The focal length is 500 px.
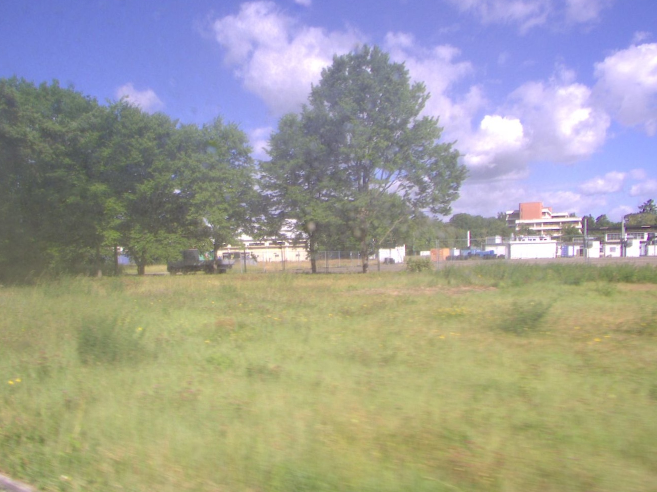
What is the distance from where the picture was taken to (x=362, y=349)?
24.3 feet

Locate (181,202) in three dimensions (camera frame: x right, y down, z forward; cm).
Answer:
(-1004, -289, 3305)

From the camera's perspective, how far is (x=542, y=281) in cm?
1901

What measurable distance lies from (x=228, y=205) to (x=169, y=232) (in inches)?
312

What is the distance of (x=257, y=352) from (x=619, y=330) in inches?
262

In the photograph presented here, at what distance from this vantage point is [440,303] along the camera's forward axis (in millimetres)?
12522

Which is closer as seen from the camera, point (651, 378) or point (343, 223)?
point (651, 378)

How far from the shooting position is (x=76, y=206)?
2879cm

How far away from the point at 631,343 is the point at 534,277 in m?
11.5

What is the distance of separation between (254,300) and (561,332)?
7.33 meters

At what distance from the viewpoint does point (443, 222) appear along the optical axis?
25006 mm

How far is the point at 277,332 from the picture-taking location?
8.19 meters

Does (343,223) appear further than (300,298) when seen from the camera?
Yes

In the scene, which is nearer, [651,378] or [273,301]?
[651,378]

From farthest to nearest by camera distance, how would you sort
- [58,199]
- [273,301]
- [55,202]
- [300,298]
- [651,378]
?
1. [55,202]
2. [58,199]
3. [300,298]
4. [273,301]
5. [651,378]

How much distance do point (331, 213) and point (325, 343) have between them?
1687 centimetres

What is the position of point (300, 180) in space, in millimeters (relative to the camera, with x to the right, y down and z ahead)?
(-1566, -3439, 27176)

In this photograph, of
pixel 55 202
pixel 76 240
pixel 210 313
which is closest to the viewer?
pixel 210 313

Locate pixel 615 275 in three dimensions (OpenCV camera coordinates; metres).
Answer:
(10.93, 1.11, 20.50)

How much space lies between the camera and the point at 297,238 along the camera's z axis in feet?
90.5

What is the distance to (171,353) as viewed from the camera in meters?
6.72

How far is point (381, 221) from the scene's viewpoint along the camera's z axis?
23887mm

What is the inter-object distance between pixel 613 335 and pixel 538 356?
238 centimetres
